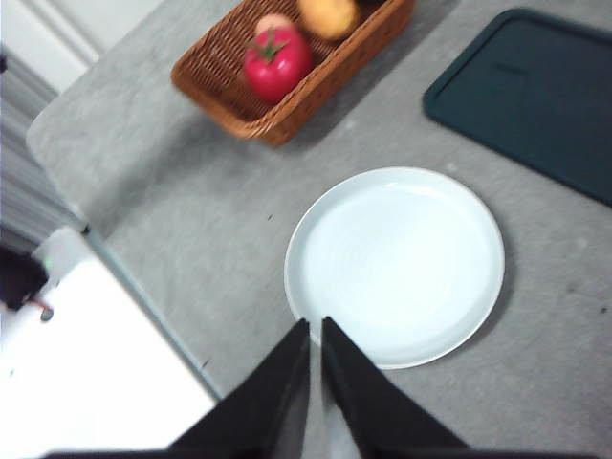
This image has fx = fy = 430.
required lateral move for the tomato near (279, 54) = Left.
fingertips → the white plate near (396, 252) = 27.3 cm.
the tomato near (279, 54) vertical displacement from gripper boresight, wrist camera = Up 7.8 cm.
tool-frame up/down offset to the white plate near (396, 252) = Down 8.8 cm.
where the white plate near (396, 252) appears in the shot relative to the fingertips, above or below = Above.
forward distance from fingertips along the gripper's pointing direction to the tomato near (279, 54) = 40.6 cm.
